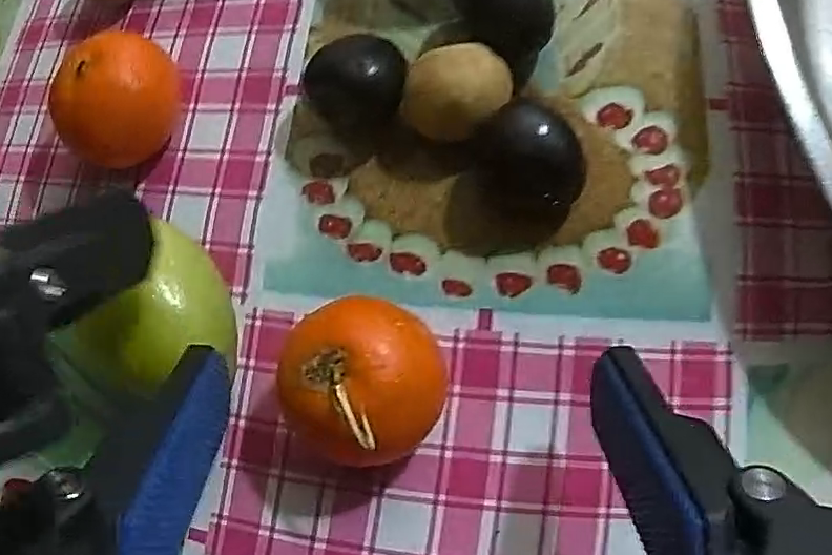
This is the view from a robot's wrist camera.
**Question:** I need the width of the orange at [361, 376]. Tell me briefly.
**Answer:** Around 3.6 centimeters across.

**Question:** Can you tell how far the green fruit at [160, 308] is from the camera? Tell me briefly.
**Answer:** Somewhere near 13.2 centimeters.

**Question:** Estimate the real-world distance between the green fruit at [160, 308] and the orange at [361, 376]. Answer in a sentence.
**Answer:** It comes to 4.7 centimeters.

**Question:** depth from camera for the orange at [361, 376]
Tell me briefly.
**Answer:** Maybe 12.1 centimeters.

